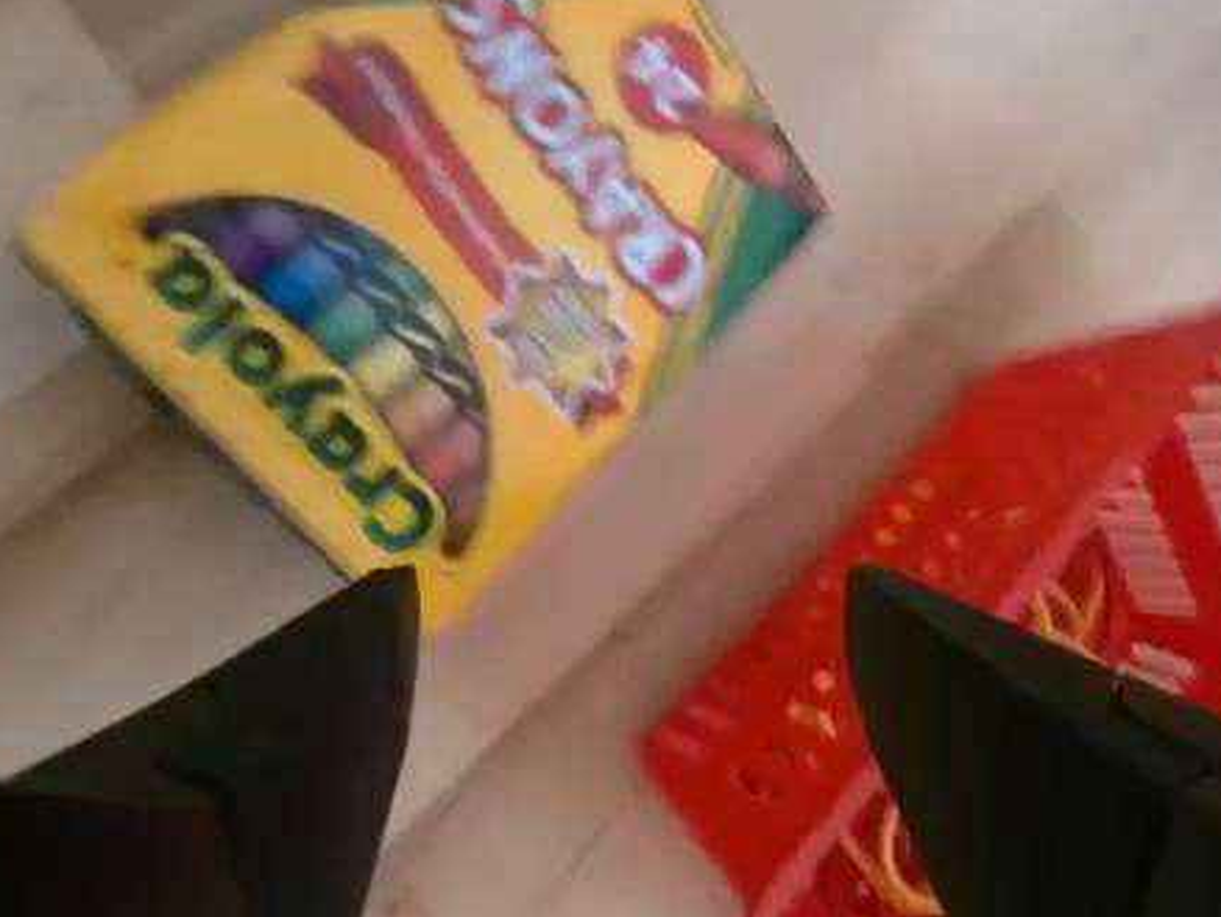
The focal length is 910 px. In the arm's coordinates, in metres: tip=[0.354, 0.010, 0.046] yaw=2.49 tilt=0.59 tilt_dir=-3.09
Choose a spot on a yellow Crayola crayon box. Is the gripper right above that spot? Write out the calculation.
Yellow Crayola crayon box: pixel (422, 241)
Spot straight below the gripper: (481, 570)
Error right in the image ≈ -0.021 m
Error up in the image ≈ 0.047 m
Image right, in the arm's axes = (cos(yaw), sin(yaw)) = (cos(2.49), sin(2.49)) = (-0.795, 0.606)
Image up, in the arm's axes = (-sin(yaw), cos(yaw)) = (-0.606, -0.795)
Move = error right · image right + error up · image up = -0.021 · (-0.795, 0.606) + 0.047 · (-0.606, -0.795) = (-0.012, -0.050) m
Target = tip + move = (0.354, 0.010) + (-0.012, -0.050) = (0.342, -0.040) m
Distance to move = √((-0.012)² + (-0.050)²) = 0.051 m
Lined up (within 0.02 m)? 0.051 ≥ 0.02, so no
